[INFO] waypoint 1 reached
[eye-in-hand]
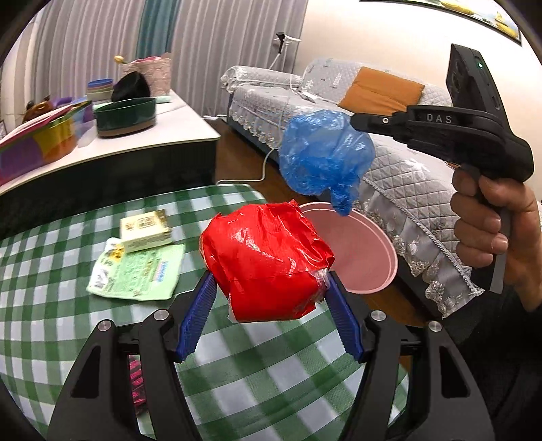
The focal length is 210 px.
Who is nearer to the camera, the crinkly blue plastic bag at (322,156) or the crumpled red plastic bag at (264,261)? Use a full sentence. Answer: Between the crinkly blue plastic bag at (322,156) and the crumpled red plastic bag at (264,261), the one that comes first in depth is the crumpled red plastic bag.
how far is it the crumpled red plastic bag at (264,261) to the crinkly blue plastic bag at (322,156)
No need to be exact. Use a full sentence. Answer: The segment joining the crumpled red plastic bag at (264,261) and the crinkly blue plastic bag at (322,156) has a length of 12 centimeters.
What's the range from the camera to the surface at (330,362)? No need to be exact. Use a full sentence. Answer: The surface at (330,362) sits 18 centimeters from the camera.
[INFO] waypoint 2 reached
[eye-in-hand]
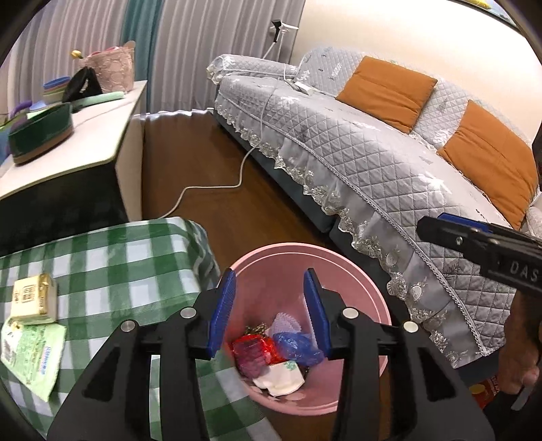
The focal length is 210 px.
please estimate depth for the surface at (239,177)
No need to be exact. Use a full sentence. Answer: The z-distance from the camera to the surface at (239,177) is 94 centimeters.
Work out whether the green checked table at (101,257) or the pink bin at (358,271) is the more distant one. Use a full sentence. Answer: Between the green checked table at (101,257) and the pink bin at (358,271), the one lying at greater depth is the pink bin.
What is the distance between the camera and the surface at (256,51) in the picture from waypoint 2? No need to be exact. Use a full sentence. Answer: The surface at (256,51) in the picture from waypoint 2 appears at a camera distance of 157 centimeters.
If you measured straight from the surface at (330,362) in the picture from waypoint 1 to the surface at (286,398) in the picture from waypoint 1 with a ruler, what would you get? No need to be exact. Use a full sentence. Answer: The surface at (330,362) in the picture from waypoint 1 and the surface at (286,398) in the picture from waypoint 1 sit about 6 centimeters from each other.
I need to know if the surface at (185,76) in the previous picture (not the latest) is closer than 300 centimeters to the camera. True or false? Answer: True.
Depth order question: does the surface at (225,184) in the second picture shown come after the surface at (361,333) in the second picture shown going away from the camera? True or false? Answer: True.
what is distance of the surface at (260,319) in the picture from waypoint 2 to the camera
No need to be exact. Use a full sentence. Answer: The surface at (260,319) in the picture from waypoint 2 appears at a camera distance of 41 centimeters.
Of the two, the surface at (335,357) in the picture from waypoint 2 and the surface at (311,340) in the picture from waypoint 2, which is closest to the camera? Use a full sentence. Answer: The surface at (335,357) in the picture from waypoint 2 and the surface at (311,340) in the picture from waypoint 2 differ in depth, and the closer of them is the surface at (335,357) in the picture from waypoint 2.
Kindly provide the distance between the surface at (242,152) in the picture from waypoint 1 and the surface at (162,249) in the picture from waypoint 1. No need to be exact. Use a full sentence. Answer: Between the surface at (242,152) in the picture from waypoint 1 and the surface at (162,249) in the picture from waypoint 1, the distance is 117 centimeters.
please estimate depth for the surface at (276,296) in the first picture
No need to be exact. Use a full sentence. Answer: The range from the camera to the surface at (276,296) in the first picture is 10 centimeters.
